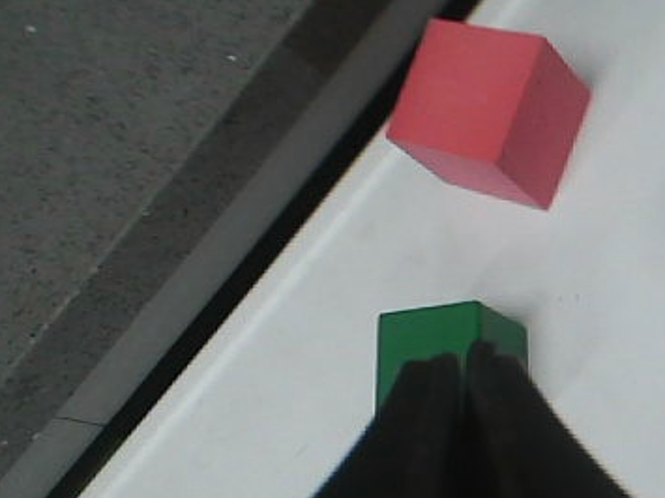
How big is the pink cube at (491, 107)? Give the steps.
Physical size ≈ 8.1 cm
Endpoints: (407, 77), (574, 138)
Size in the image = √((574 − 407)² + (138 − 77)²) = 178 px
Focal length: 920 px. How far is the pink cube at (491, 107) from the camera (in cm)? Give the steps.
Depth = focal length × physical size ÷ size in the image = 920 × 8.1 ÷ 178 = 41.9 cm
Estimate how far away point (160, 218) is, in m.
0.418
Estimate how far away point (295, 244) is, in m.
0.486
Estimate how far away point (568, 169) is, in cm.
42.5
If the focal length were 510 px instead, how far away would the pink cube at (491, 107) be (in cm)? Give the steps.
Depth = focal length × physical size ÷ size in the image = 510 × 8.1 ÷ 178 = 23.2 cm
